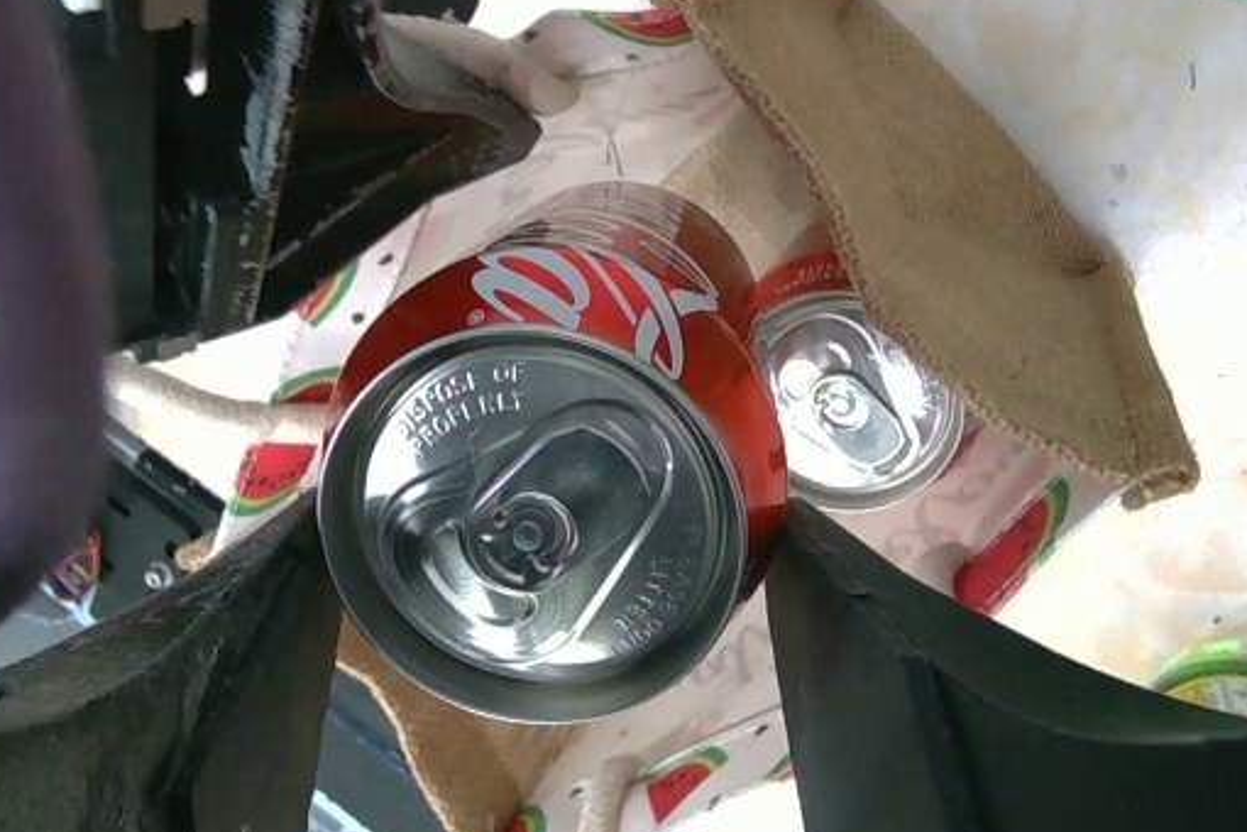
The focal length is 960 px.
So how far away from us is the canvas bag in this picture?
16.4cm
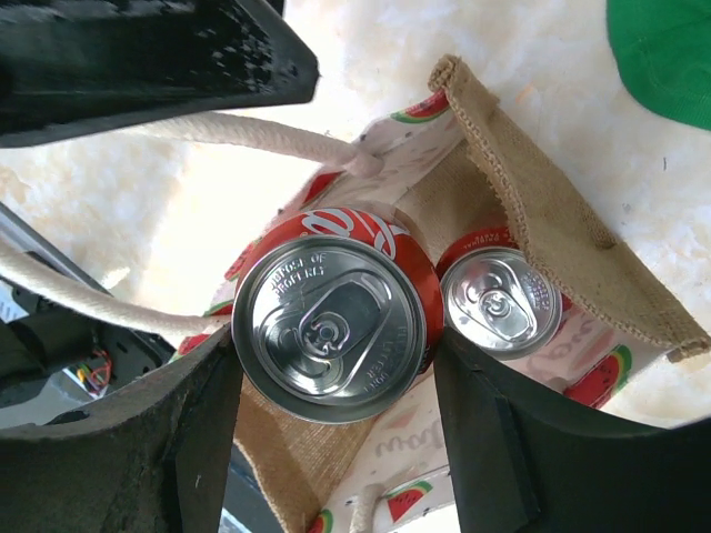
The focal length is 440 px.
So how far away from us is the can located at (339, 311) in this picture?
12.2cm
